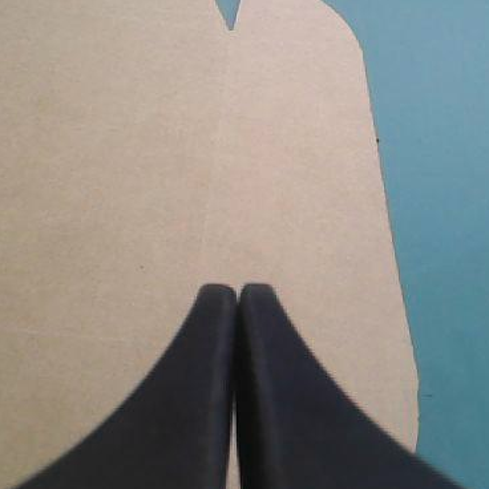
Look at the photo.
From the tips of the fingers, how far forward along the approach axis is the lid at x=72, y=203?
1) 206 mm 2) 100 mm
1
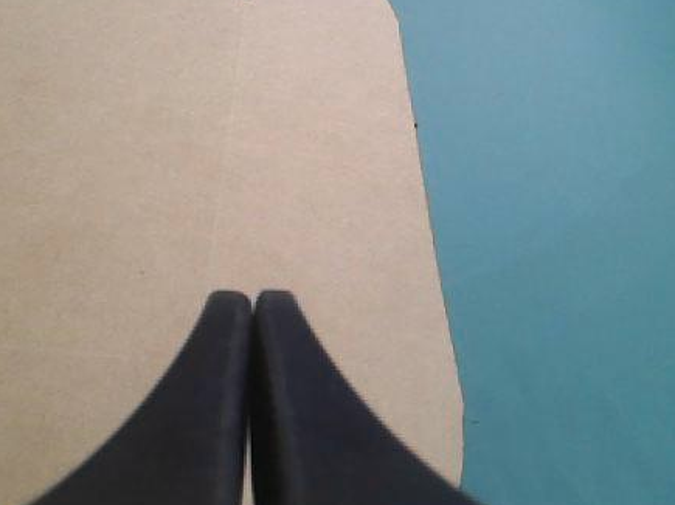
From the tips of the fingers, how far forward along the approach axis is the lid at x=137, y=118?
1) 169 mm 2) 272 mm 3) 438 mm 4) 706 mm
2
